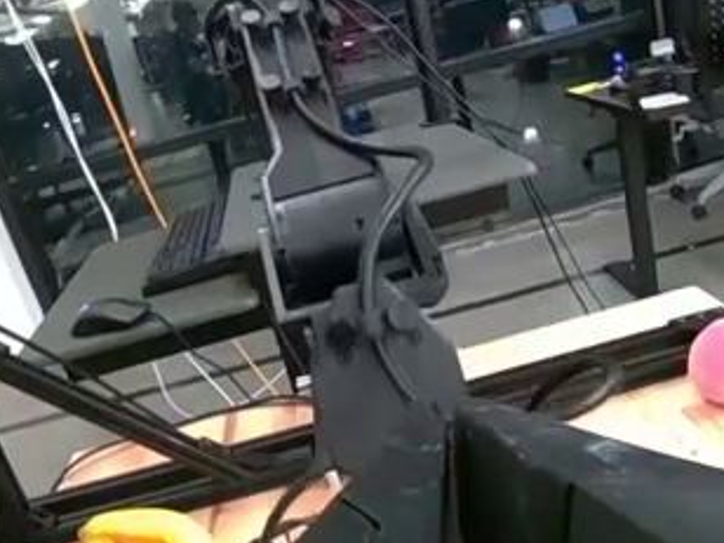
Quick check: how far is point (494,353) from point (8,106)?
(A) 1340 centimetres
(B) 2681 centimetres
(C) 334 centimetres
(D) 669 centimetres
(C)

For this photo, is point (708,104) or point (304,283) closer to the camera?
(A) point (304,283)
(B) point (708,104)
(A)

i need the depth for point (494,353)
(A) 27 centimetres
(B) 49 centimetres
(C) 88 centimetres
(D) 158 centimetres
(C)

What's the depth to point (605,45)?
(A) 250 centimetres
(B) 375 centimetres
(B)

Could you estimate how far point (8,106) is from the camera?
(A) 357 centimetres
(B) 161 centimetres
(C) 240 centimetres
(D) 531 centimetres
(A)

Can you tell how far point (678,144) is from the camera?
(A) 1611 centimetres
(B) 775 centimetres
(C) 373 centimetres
(C)

